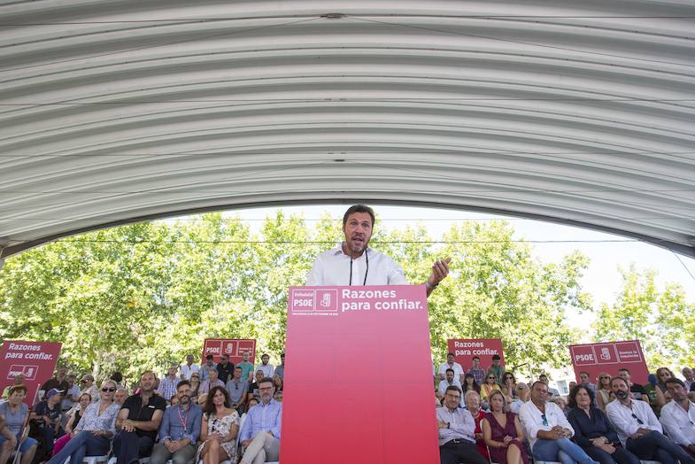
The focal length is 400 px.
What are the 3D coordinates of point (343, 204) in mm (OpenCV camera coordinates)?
(-119, -737, 10480)

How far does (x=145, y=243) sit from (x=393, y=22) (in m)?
21.5

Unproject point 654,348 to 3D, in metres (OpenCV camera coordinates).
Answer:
(20.45, 7.75, 26.75)

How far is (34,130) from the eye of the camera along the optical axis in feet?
22.6

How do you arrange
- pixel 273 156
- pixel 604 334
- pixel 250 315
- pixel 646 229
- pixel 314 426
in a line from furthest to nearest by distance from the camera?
pixel 604 334 → pixel 250 315 → pixel 646 229 → pixel 273 156 → pixel 314 426

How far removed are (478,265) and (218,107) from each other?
2184cm

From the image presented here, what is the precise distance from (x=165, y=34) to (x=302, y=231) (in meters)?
20.9

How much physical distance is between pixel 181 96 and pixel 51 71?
1.79 meters

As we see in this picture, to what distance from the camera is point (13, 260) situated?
19597 mm

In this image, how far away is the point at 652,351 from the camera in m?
26.7

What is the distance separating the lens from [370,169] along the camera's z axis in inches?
376

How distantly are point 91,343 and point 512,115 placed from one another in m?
22.9

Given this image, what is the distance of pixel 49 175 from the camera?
27.0 feet

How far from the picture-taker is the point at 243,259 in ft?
78.1

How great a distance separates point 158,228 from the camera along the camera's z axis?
2384cm

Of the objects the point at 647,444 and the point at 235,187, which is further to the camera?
the point at 235,187

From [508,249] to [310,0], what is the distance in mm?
24567

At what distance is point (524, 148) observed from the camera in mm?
8202

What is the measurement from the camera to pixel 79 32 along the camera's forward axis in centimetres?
519

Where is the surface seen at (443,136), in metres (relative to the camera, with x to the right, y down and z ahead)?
(1.97, -1.96, 8.21)

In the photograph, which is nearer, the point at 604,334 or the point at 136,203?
the point at 136,203

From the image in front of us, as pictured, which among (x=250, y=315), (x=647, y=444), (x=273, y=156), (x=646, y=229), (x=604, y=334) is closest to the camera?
(x=647, y=444)

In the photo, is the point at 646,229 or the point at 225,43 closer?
the point at 225,43
